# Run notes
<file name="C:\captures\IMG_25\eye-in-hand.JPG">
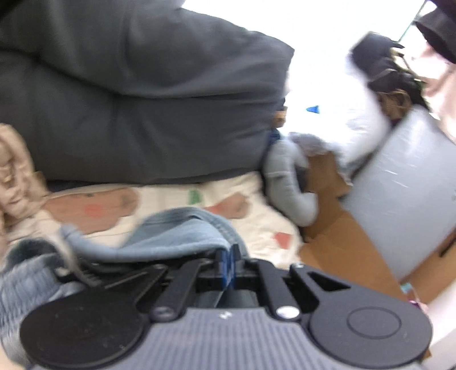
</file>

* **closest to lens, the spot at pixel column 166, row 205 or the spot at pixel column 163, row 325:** the spot at pixel column 163, row 325
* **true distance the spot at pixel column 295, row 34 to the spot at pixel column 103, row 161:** 675 mm
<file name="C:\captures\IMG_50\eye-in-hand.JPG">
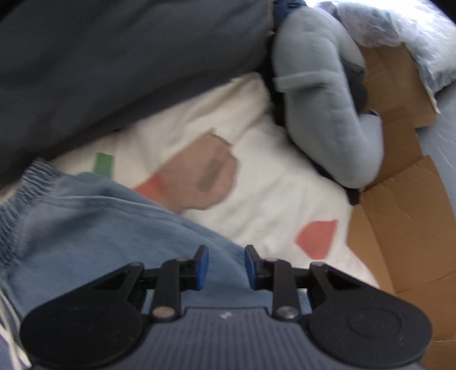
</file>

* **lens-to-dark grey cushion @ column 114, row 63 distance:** 135 mm
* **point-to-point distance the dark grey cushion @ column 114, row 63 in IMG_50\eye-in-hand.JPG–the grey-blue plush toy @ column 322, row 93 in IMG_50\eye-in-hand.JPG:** 192 mm
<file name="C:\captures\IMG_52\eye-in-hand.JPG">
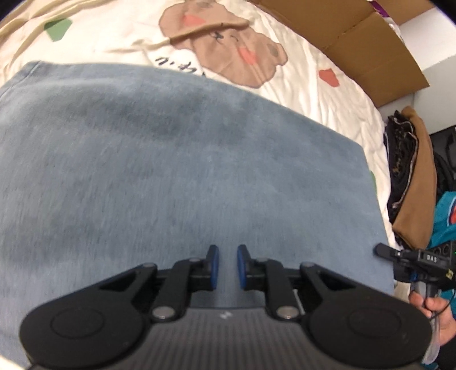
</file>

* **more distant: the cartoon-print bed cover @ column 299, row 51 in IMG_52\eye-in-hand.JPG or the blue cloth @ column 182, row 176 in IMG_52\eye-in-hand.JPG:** the cartoon-print bed cover
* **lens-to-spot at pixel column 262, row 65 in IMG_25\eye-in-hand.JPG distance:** 447 mm
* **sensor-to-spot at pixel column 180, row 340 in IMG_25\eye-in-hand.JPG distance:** 48 mm
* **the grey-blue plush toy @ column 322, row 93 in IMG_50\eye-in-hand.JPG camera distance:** 177 mm
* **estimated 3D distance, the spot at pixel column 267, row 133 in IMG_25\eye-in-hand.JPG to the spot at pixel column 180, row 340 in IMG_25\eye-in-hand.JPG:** 663 mm
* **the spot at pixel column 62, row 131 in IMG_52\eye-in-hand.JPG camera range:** 107 mm
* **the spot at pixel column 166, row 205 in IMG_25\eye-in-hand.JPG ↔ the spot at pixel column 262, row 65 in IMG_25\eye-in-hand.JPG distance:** 429 mm
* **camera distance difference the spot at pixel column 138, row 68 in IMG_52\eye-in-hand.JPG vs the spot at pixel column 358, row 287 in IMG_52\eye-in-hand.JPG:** 81 mm
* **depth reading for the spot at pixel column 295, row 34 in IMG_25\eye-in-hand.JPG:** 494 mm
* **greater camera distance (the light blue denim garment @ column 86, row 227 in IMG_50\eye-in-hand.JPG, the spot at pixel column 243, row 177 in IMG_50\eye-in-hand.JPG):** the spot at pixel column 243, row 177 in IMG_50\eye-in-hand.JPG
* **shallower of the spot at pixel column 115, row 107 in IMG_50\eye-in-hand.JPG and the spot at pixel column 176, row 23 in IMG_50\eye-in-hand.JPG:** the spot at pixel column 176, row 23 in IMG_50\eye-in-hand.JPG
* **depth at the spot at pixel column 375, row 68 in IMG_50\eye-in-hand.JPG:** 263 mm
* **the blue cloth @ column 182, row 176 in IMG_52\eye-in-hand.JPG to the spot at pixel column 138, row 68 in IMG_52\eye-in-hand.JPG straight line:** 108 mm
